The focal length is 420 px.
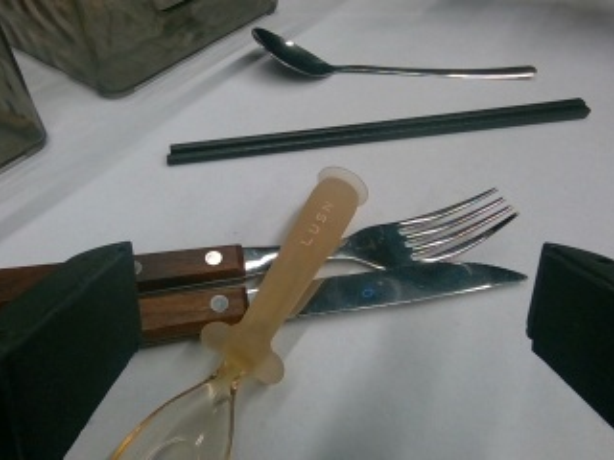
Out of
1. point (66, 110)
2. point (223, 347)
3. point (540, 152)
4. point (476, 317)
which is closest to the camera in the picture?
point (223, 347)

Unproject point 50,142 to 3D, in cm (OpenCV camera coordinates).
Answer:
(-11.6, -4.0, 18.5)

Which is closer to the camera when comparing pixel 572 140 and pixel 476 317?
pixel 476 317

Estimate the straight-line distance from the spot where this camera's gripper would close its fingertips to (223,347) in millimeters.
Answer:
42

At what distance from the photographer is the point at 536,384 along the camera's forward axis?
0.459 feet

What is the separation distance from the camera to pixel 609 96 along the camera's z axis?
26.7 centimetres

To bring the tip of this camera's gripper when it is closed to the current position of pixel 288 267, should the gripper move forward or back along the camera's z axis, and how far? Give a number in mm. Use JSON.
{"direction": "forward", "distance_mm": 23}

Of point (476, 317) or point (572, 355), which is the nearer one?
point (572, 355)

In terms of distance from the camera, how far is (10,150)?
169 millimetres

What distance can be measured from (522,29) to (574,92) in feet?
0.268

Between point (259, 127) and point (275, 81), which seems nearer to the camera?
point (259, 127)

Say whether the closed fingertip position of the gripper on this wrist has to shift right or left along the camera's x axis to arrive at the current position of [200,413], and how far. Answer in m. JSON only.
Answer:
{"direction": "left", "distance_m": 0.037}

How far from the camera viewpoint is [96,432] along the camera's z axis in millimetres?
114

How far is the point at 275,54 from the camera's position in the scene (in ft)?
0.749

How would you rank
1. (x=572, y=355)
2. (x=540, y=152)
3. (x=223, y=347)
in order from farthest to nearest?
(x=540, y=152) > (x=223, y=347) > (x=572, y=355)

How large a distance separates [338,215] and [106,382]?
0.309 ft

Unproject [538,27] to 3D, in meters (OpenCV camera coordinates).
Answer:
(0.177, -0.156, 0.322)

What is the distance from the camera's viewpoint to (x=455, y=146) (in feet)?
0.712

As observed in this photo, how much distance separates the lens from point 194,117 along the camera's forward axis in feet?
0.680

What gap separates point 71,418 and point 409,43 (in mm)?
290

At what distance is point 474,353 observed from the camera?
14.5 centimetres

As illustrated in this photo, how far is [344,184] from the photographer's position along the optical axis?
6.17 inches

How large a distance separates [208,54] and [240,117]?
6.2 centimetres

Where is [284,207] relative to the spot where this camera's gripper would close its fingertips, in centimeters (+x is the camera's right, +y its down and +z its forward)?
(-1.6, -1.7, 6.3)

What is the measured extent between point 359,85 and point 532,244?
0.128m

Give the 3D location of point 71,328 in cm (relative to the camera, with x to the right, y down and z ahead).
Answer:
(-3.8, 1.6, 6.5)

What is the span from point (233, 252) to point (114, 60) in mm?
121
